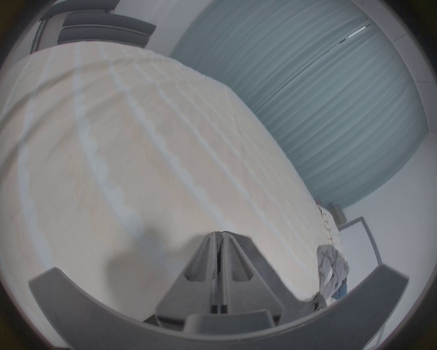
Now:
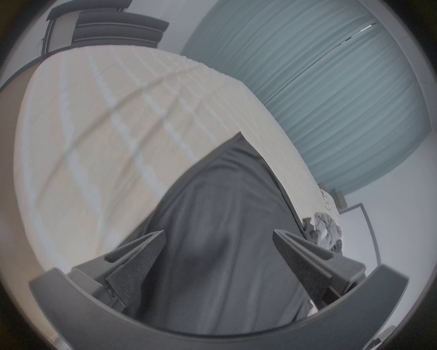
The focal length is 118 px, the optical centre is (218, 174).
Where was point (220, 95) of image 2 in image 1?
[179, 89]
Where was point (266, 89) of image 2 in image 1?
[258, 94]
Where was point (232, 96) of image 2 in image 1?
[206, 94]
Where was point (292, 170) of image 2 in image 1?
[290, 195]
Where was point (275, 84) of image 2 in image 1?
[267, 89]
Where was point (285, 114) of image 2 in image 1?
[280, 122]
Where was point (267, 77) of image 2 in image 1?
[258, 81]
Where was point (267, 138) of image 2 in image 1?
[255, 152]
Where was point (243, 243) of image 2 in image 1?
out of view
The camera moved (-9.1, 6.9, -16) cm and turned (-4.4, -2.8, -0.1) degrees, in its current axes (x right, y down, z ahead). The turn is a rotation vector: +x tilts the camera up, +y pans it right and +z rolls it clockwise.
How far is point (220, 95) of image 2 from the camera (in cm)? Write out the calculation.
Match in image 1: (179, 89)
Lens distortion: too large to triangulate
Depth ≈ 39.2 cm
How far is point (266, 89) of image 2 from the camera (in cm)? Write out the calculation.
Match in image 1: (258, 94)
Lens distortion: too large to triangulate
Depth ≈ 116.7 cm
